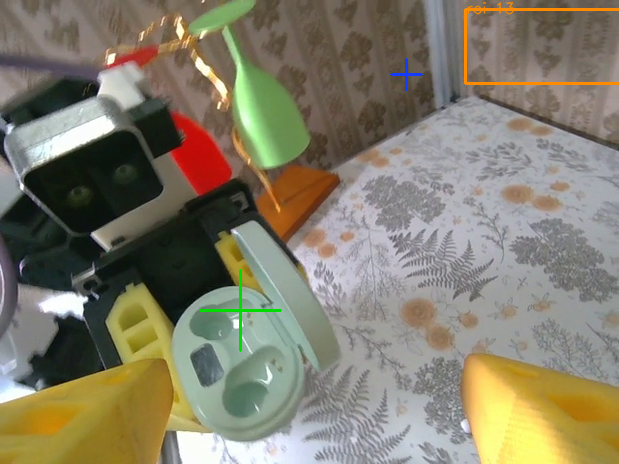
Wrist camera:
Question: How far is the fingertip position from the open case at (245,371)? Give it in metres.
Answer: 0.045

